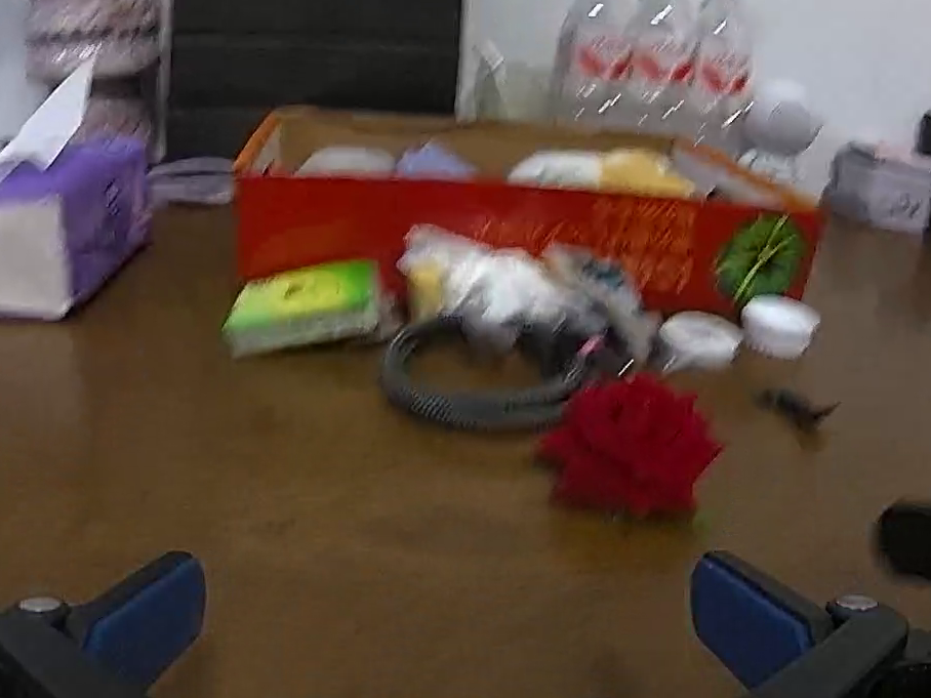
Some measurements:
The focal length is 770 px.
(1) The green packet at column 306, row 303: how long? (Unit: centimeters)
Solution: 7.1
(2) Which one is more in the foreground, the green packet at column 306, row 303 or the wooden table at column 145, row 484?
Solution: wooden table
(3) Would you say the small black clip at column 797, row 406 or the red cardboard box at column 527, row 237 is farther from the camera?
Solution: red cardboard box
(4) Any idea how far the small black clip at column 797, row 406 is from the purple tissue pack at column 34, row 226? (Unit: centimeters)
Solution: 37.1
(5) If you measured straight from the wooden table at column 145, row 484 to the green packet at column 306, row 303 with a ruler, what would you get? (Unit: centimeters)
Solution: 11.7
